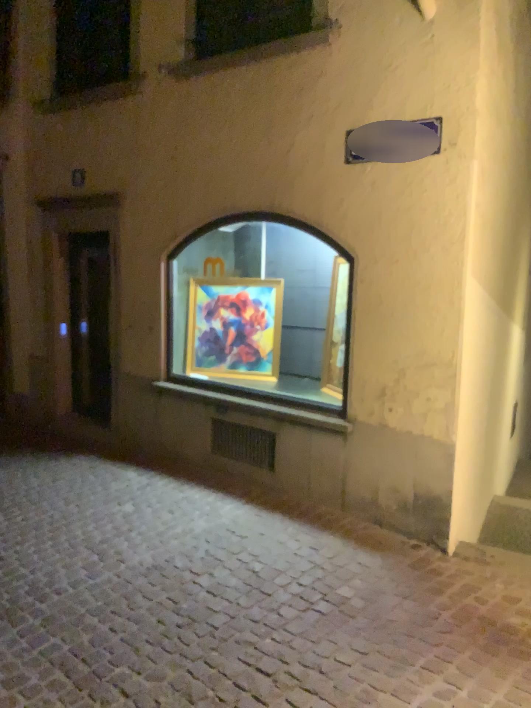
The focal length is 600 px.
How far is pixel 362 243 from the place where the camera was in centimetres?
393

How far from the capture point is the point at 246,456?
4742mm

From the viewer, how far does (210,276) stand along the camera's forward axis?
193 inches

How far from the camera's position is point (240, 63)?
4457 mm

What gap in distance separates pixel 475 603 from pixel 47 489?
319 cm

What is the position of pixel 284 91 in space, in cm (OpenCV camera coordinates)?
(15, -181, 424)

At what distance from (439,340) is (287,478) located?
1611 mm

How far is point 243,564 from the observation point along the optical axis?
3449mm

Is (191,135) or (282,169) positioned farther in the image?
(191,135)

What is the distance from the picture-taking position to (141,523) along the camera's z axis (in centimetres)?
403

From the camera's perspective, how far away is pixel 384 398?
12.9ft

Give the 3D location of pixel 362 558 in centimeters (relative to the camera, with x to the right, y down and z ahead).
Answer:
(58, 126, 352)

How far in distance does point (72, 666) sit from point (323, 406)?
7.53ft

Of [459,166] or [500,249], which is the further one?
[500,249]

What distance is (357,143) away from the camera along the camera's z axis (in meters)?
3.88

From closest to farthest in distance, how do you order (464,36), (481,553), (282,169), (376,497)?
(464,36)
(481,553)
(376,497)
(282,169)

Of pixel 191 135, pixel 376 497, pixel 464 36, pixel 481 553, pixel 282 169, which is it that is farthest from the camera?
pixel 191 135

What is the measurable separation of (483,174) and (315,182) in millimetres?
1369

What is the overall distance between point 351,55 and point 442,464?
268 cm

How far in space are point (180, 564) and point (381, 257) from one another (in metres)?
2.25

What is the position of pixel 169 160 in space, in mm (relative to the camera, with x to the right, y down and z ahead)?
(-798, -1551, 4973)

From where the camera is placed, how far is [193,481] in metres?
4.97

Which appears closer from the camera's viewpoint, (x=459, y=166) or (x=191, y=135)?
(x=459, y=166)
